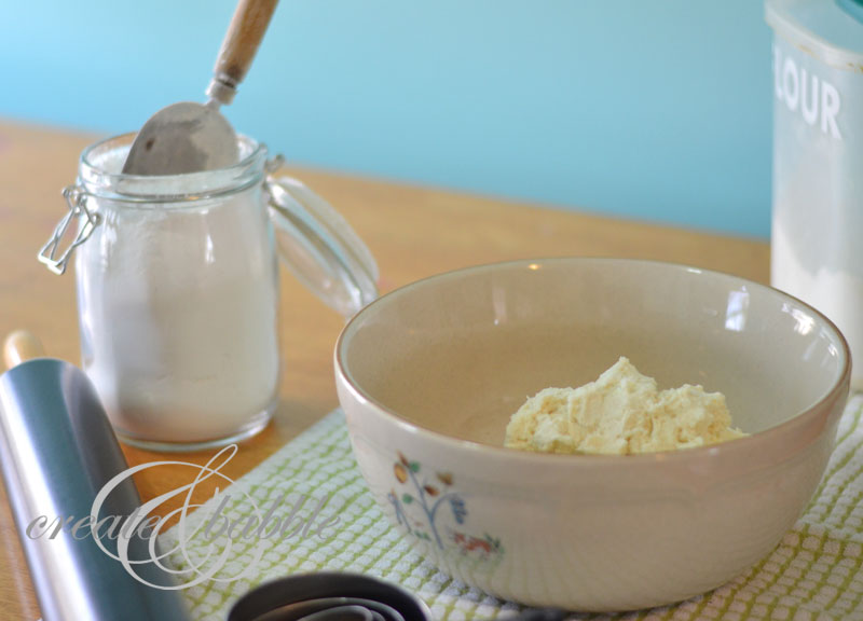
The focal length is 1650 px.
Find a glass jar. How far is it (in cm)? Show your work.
Location: (195, 289)
Opposite edges: (121, 438), (263, 147)
Span in pixels = sqrt((263 - 121)^2 + (438 - 147)^2) = 324 px
Actual span ≈ 19.1 cm
Distance from the camera = focal length * actual span / span in pixels = 1650 * 19.1 / 324 = 97.3 cm
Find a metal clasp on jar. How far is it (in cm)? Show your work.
Location: (63, 226)
Opposite edges: (51, 270), (85, 191)
Span in pixels = sqrt((85 - 51)^2 + (270 - 191)^2) = 86 px
Actual span ≈ 5.0 cm
Distance from the camera = focal length * actual span / span in pixels = 1650 * 5.0 / 86 = 95.9 cm
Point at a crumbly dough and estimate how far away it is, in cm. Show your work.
Location: (620, 416)
Opposite edges: (510, 421), (728, 414)
Span in pixels = sqrt((728 - 510)^2 + (421 - 414)^2) = 218 px
Actual span ≈ 10.9 cm
Distance from the camera = focal length * actual span / span in pixels = 1650 * 10.9 / 218 = 82.5 cm
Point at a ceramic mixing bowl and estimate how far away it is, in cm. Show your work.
Location: (586, 505)
Opposite edges: (348, 418), (832, 431)
Span in pixels = sqrt((832 - 348)^2 + (431 - 418)^2) = 484 px
Actual span ≈ 23.5 cm
Distance from the camera = focal length * actual span / span in pixels = 1650 * 23.5 / 484 = 80.1 cm
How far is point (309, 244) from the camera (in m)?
1.02
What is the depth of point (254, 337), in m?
0.99
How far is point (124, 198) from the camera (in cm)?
95.0
